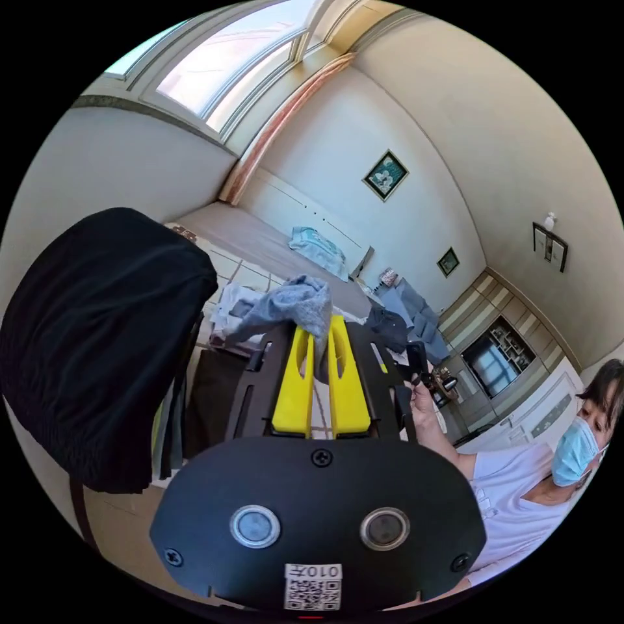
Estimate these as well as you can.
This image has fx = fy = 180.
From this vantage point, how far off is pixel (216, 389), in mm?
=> 372mm.
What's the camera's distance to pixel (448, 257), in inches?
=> 124.9in, roughly.
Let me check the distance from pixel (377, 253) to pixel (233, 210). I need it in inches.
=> ~90.3in
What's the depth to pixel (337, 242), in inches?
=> 100.1in, roughly.
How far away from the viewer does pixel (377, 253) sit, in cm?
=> 287.6cm from the camera.
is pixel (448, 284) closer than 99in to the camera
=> no
